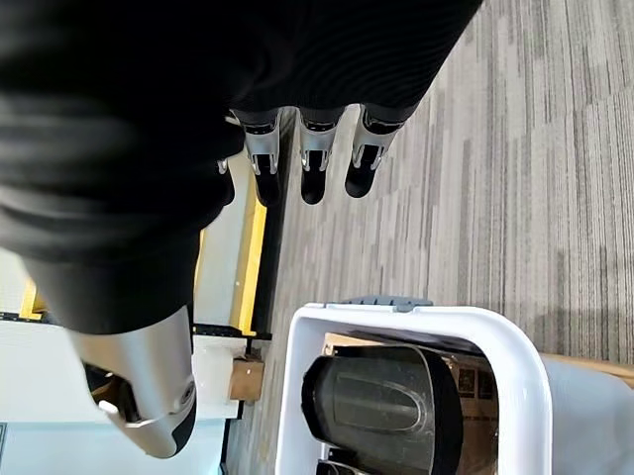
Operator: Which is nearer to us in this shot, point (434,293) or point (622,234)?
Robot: point (622,234)
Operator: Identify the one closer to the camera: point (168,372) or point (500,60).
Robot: point (168,372)
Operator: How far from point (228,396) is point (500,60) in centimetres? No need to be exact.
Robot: 184 centimetres
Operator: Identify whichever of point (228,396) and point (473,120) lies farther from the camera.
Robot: point (228,396)
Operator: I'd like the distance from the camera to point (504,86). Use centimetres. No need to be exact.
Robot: 74 centimetres
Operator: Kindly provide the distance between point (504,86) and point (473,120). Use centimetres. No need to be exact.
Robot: 9 centimetres
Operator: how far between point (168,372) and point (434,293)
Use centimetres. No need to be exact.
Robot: 83 centimetres
